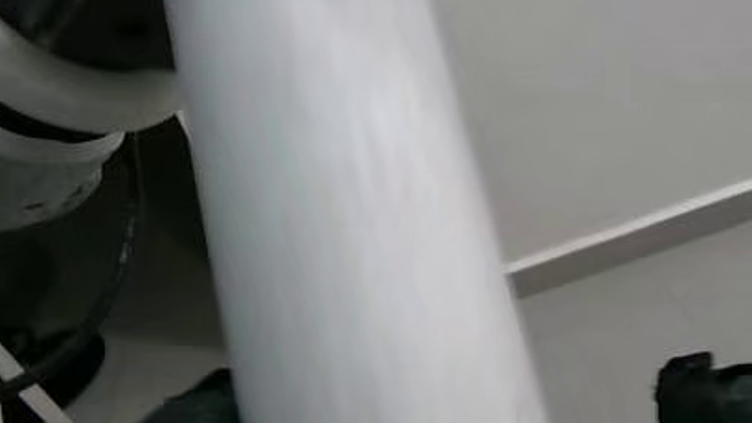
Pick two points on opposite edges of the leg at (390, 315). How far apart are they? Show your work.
Real size ≈ 3.4 cm
Endpoints: (230, 348), (509, 292)
Size in the image = √((509 - 230)² + (348 - 292)²) = 285 px
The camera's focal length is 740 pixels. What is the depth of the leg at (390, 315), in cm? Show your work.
Depth = focal length · real size / size in the image = 740 · 3.4 / 285 = 8.8 cm
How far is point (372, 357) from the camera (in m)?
0.081
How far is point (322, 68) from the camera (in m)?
0.085
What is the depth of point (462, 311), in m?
0.085
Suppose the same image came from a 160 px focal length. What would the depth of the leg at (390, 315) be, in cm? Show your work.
Depth = focal length · real size / size in the image = 160 · 3.4 / 285 = 1.9 cm
